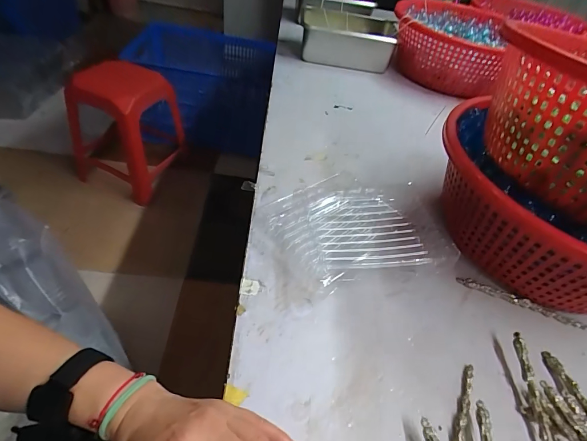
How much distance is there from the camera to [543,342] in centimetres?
39.9

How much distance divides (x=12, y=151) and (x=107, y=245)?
638 mm

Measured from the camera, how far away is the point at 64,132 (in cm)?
154.3

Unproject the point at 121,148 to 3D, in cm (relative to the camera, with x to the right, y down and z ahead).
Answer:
(-71.9, -30.0, 142.6)

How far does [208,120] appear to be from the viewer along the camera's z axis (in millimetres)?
1447

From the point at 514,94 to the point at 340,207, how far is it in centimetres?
24.0

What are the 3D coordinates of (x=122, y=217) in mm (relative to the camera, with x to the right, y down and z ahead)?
(-657, -10, 1307)

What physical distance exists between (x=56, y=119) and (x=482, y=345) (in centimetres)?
183.9

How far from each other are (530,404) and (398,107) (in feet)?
1.876

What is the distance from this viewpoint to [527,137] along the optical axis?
0.360m

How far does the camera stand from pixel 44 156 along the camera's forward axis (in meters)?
1.388

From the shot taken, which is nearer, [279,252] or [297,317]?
[297,317]

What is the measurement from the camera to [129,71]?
1.210 m

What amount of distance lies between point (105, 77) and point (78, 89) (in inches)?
3.91

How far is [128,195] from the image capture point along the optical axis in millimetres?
1331

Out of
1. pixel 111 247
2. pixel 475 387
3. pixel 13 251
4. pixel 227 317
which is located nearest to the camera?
pixel 475 387

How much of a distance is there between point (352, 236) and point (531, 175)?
20.7 centimetres

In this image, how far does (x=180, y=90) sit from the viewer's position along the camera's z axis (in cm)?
138.5

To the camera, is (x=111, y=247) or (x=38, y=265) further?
(x=111, y=247)

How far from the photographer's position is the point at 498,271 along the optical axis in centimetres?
42.4

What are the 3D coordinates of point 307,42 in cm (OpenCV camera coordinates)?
(3.4, -43.5, 83.1)

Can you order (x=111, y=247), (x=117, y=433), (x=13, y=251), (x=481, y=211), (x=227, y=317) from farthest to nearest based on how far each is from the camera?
(x=111, y=247) > (x=227, y=317) > (x=13, y=251) > (x=481, y=211) > (x=117, y=433)

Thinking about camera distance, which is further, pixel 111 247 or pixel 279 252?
pixel 111 247
